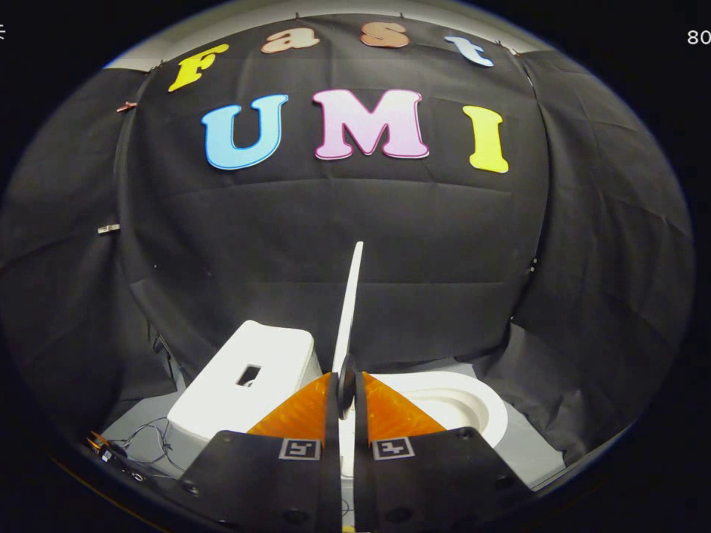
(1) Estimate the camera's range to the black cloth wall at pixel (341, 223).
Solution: 84.2 cm
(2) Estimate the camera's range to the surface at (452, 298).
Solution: 99.1 cm
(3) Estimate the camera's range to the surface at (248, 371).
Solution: 42.6 cm
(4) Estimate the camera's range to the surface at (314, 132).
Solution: 69.4 cm
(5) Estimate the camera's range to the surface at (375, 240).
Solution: 87.4 cm
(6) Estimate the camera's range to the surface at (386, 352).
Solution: 112.8 cm
